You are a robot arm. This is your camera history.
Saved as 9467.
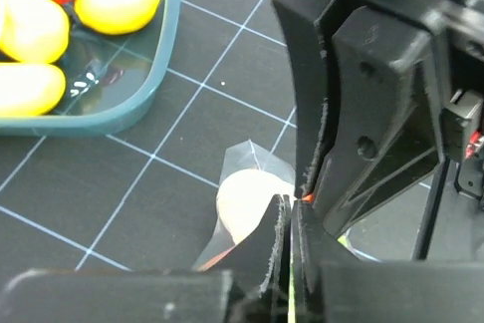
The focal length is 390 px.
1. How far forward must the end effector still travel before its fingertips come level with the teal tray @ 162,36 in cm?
25 cm.
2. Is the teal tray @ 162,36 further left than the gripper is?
Yes.
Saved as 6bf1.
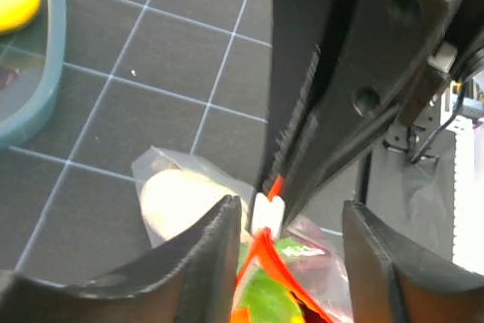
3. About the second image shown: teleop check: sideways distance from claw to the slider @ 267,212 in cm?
1 cm left.
